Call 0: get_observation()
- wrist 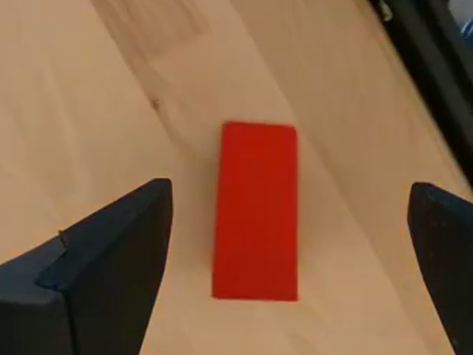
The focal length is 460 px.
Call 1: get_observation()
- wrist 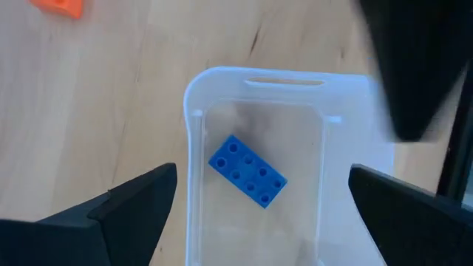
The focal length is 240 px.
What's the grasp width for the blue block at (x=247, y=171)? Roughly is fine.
31 mm

